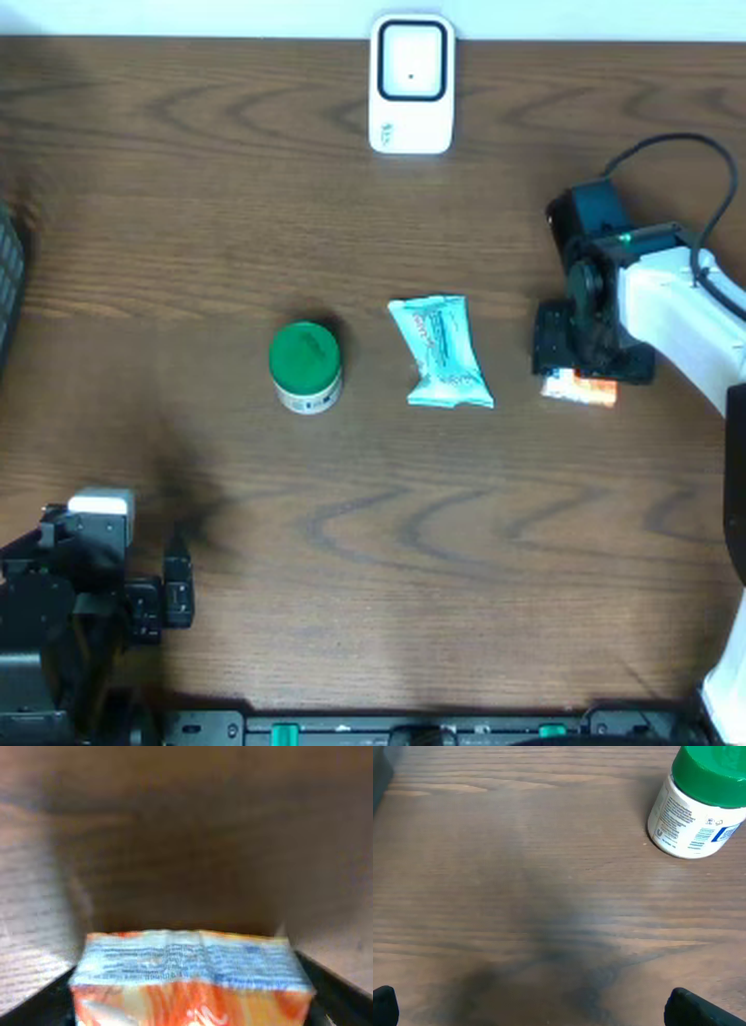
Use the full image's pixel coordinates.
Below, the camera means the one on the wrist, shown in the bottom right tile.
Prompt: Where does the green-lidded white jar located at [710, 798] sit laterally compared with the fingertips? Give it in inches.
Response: right: 4.9in

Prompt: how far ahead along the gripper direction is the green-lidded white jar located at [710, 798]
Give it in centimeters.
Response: 13.2cm

